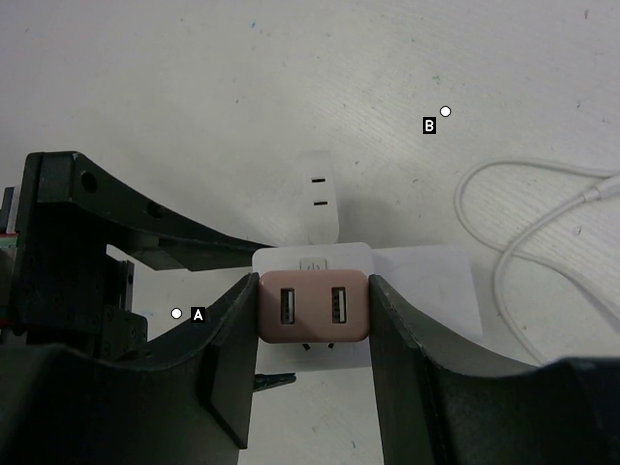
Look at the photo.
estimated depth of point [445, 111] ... 25 cm
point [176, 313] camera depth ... 34 cm
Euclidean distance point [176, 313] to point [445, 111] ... 27 cm
